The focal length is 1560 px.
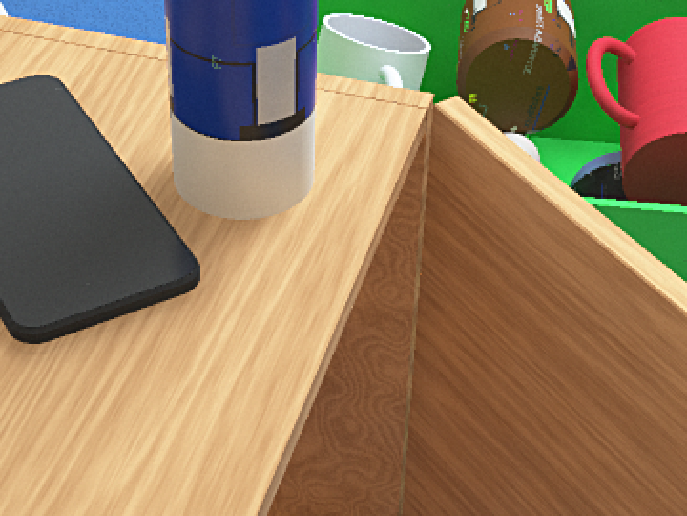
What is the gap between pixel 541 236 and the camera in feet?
2.220

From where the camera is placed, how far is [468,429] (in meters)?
0.795

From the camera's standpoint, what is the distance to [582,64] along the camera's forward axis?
1.175 meters

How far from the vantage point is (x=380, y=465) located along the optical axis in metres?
0.870

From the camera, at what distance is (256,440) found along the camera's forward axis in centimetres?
55.3

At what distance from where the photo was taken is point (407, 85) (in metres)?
1.043

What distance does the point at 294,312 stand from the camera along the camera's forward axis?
60.4 centimetres

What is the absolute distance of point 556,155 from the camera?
1.206 meters
